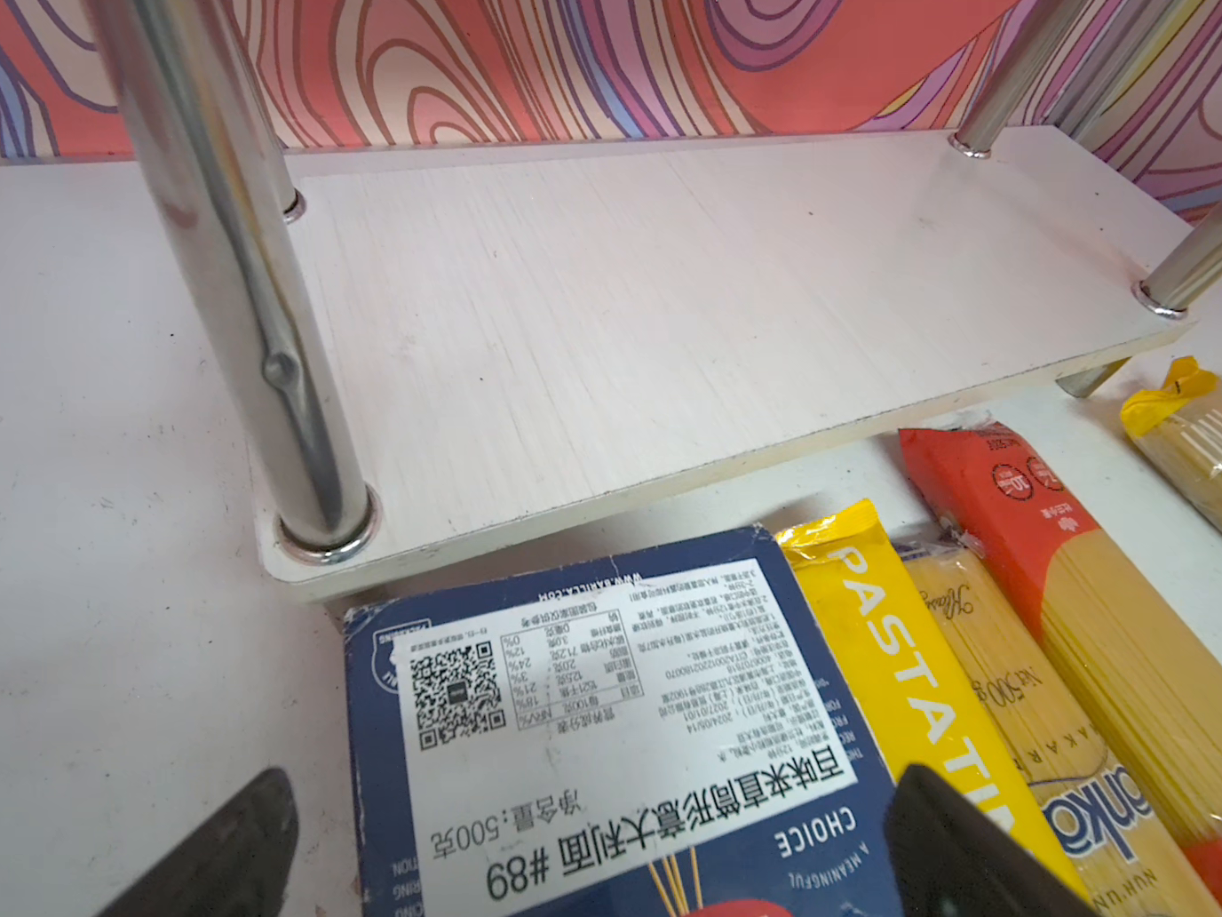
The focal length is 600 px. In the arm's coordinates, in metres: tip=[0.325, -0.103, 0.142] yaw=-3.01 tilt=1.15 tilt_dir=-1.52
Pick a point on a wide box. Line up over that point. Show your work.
Wide box: pixel (607, 777)
Where the gripper would land: (546, 861)
Error right in the image ≈ 0.014 m
Error up in the image ≈ 0.017 m
Image right, in the arm's axes = (cos(yaw), sin(yaw)) = (cos(-3.01), sin(-3.01)) = (-0.991, -0.131)
Image up, in the arm's axes = (-sin(yaw), cos(yaw)) = (0.131, -0.991)
Move = error right × image right + error up × image up = 0.014 × (-0.991, -0.131) + 0.017 × (0.131, -0.991) = (-0.012, -0.019) m
Goal = tip + move = (0.325, -0.103) + (-0.012, -0.019) = (0.313, -0.122) m
Length of the move = √((-0.012)² + (-0.019)²) = 0.022 m
Lined up before moving (within 0.02 m)? 0.022 ≥ 0.02, so no
